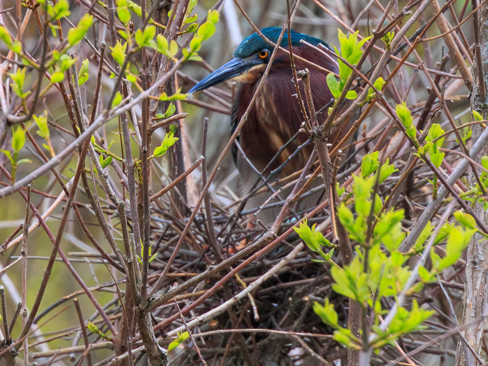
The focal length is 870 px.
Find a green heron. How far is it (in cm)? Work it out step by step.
Pixel: (273, 99)
Edge pixels: (249, 184), (286, 32)
Span in pixels = sqrt((286 - 249)^2 + (184 - 32)^2) = 156 px
True span ≈ 10.5 cm
Depth = focal length * true span / span in pixels = 870 * 10.5 / 156 = 58.6 cm
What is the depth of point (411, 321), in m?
0.327
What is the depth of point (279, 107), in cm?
57.5
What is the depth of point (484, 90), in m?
0.421
